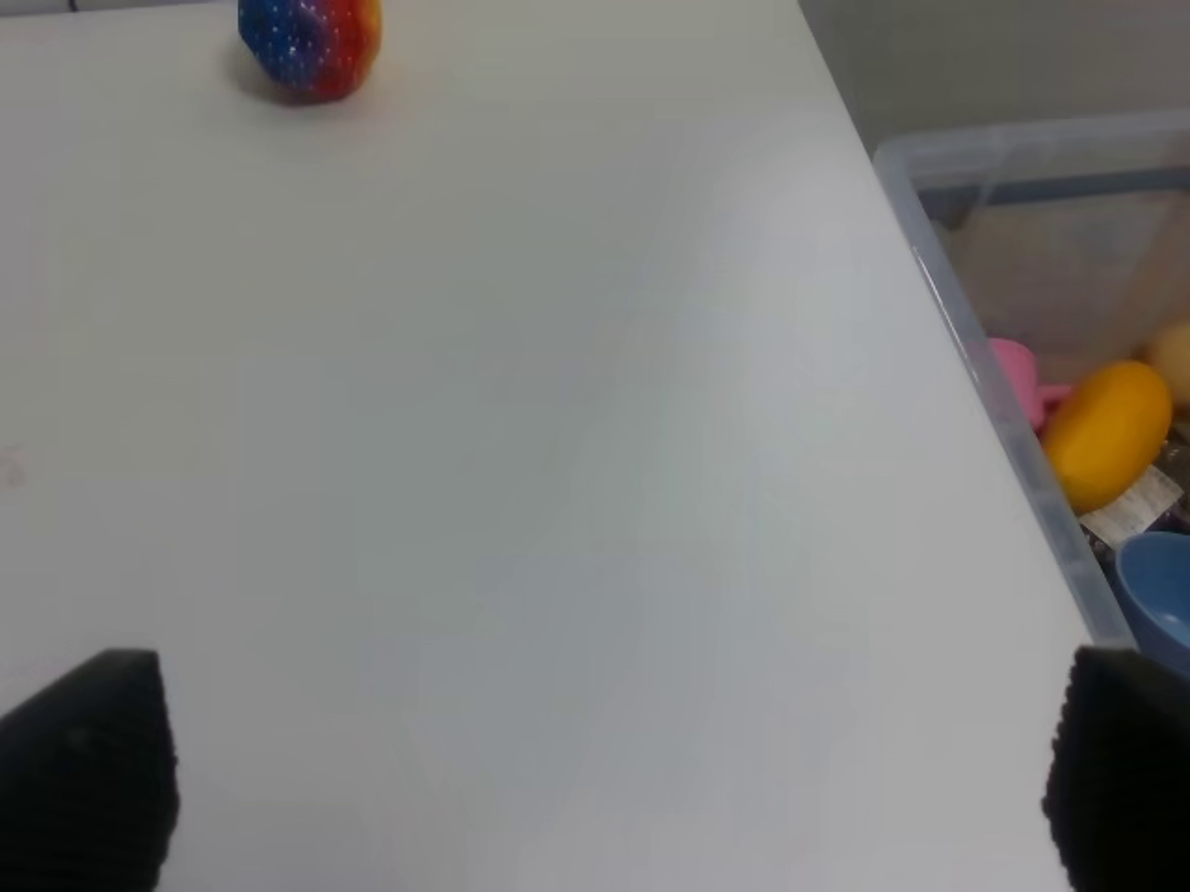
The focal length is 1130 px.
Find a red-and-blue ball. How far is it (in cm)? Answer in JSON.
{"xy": [311, 45], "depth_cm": 52.0}
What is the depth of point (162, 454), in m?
0.443
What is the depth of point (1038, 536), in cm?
44.1
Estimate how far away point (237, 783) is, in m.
0.371
